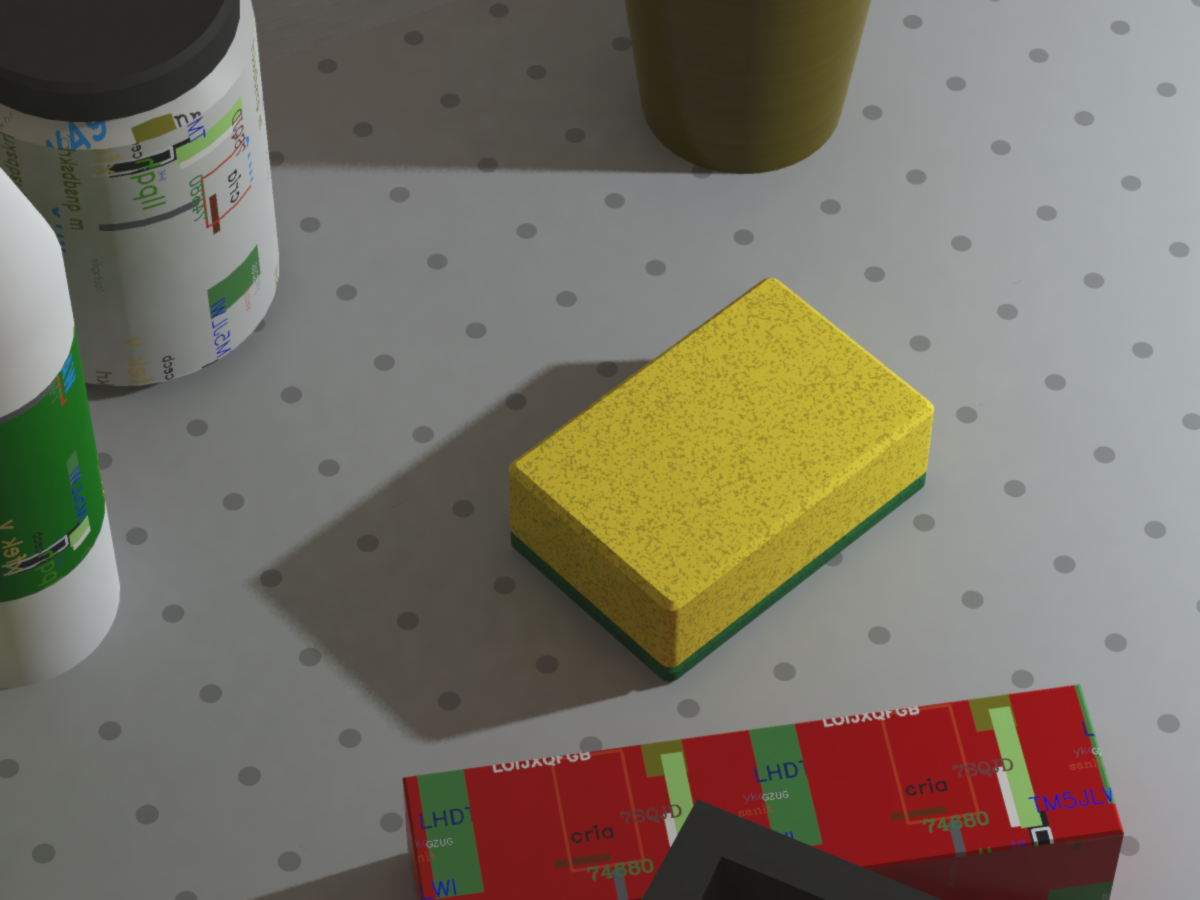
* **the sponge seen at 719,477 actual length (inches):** 4.2
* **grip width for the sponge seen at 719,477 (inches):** 2.9
